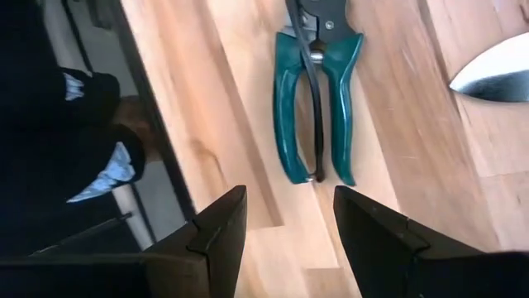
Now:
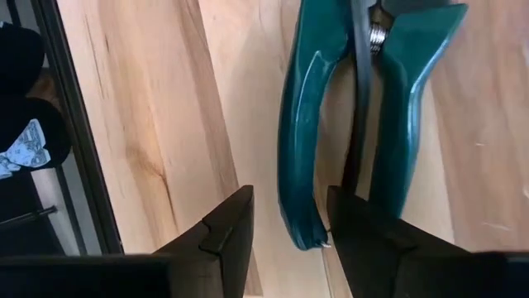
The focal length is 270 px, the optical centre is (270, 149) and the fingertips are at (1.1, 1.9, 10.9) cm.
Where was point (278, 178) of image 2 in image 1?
[278, 151]
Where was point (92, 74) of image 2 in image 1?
[166, 99]
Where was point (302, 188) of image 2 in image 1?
[292, 157]
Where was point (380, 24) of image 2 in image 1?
[319, 49]
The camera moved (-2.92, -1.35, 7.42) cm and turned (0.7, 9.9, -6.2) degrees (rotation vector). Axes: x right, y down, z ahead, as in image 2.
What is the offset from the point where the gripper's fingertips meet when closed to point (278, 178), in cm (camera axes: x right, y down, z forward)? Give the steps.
In image 1: (278, 151)
Lens distortion: small
Corrected for the turn = (278, 151) rotated by (-0.7, -9.9, 6.2) degrees = (231, 153)
Disparity in x = 231 - 278 = -47 px
Pixels from centre = 231 - 270 = -39 px
Depth = (focal length * move right - pixels from centre * move ahead) / disparity = (270 * (-2.92) - (-39) * 7.42) / (-47) = (-788.4 - (-289.38)) / (-47) = -499.02 / (-47) = 10.6 cm
Right of the camera = (x - centre x) * depth / focal length = (278 - 270) * 10.6 / 270 = 0.3 cm
Down from the camera = (y - centre y) * depth / focal length = (178 - 149) * 10.6 / 270 = 1.1 cm
Offset = (right, down, depth) - fingertips = (0.3, 1.1, 10.6) - (1.1, 1.9, 10.9) = (-0.8, -0.8, -0.3) cm
Between the fingers? yes
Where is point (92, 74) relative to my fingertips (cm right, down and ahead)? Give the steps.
In image 1: (166, 99)
Lens distortion: small
Corrected for the turn = (166, 99) rotated by (-0.7, -9.9, 6.2) degrees = (115, 84)
Disparity in x = 115 - 92 = 23 px
Pixels from centre = 115 - 270 = -155 px
Depth = (focal length * move right - pixels from centre * move ahead) / disparity = (270 * (-2.92) - (-155) * 7.42) / 23 = (-788.4 - (-1150.1)) / 23 = 361.7 / 23 = 15.7 cm
Right of the camera ≈ -10.5 cm
Down from the camera ≈ -4.4 cm
Offset = (right, down, depth) - fingertips = (-10.5, -4.4, 15.7) - (1.1, 1.9, 10.9) = (-11.6, -6.3, 4.8) cm
Between the fingers? no
